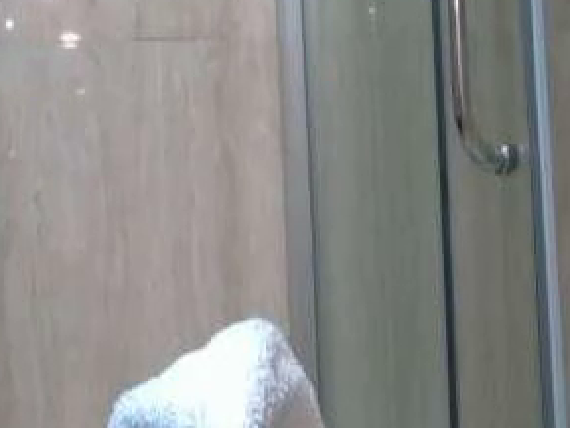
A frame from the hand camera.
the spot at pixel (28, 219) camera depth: 0.848 m
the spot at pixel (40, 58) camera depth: 0.860 m
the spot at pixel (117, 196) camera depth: 0.880 m
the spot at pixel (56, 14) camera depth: 0.868 m
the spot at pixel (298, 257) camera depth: 0.910 m
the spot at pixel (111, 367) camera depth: 0.870 m
